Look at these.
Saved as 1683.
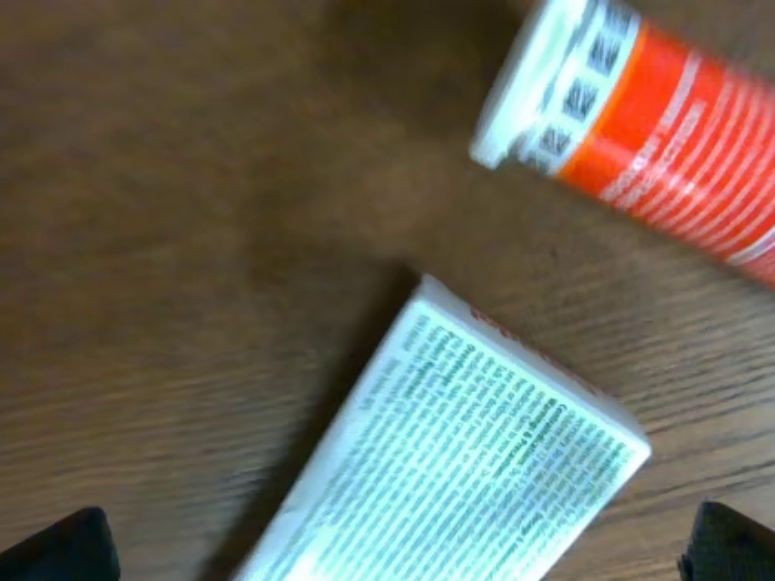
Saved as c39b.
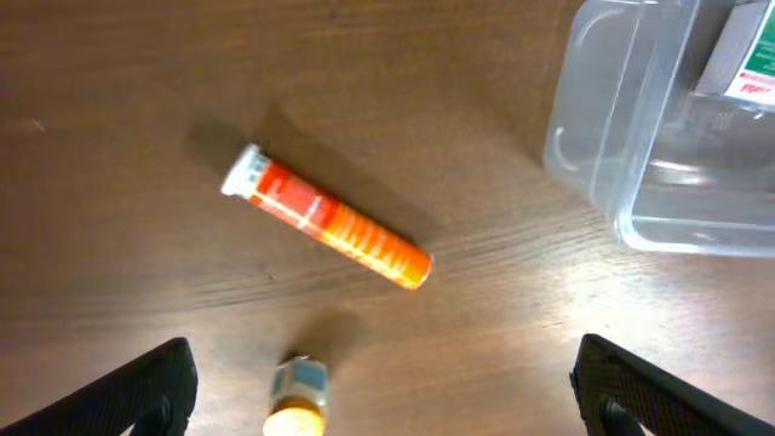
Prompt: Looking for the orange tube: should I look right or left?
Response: Left.

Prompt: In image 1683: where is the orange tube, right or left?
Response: Right.

